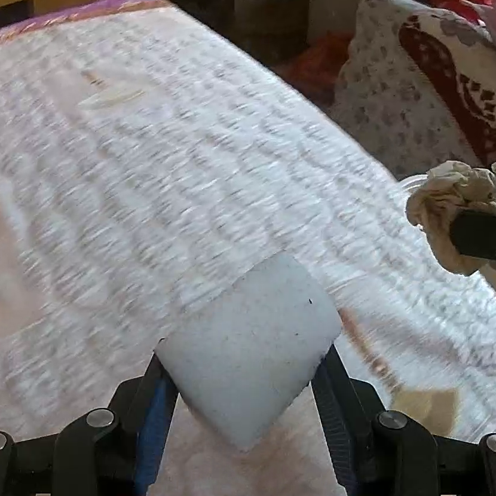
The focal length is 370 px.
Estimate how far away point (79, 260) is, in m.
0.214
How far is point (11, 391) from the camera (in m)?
0.160
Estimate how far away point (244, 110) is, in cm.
33.8
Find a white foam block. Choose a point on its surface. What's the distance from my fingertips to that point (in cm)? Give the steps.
Where the fingertips would meet: pixel (244, 359), depth ≈ 13.1 cm
White foam block: pixel (245, 356), depth ≈ 9.8 cm
Forward = object depth − fingertip depth = 9.8 − 13.1 = -3.3 cm
Right of the fingertips ≈ 0.0 cm
Down from the fingertips ≈ -0.9 cm
Straight-line distance = √(forward² + right² + down²) = √((-3.3)² + 0.0² + (-0.9)²) = 3.4 cm
